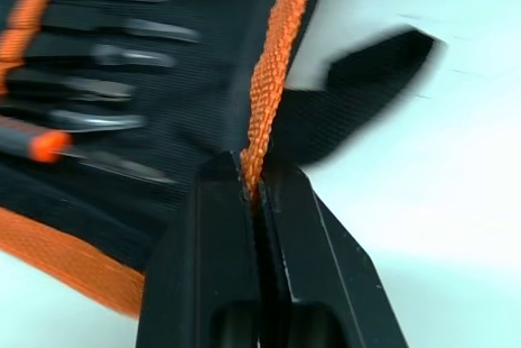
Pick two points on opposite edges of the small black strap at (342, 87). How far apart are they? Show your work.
True span: about 1.8 cm
Edges: (329, 65), (365, 124)
Span in pixels = sqrt((365 - 329)^2 + (124 - 65)^2) = 69 px
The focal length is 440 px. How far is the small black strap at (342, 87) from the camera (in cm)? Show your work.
Distance = focal length * true span / span in pixels = 440 * 1.8 / 69 = 11.5 cm
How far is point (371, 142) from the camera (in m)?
0.109
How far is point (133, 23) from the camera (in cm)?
14.9
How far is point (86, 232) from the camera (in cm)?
11.1
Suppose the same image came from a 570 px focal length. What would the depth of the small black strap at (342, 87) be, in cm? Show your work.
Distance = focal length * true span / span in pixels = 570 * 1.8 / 69 = 14.9 cm
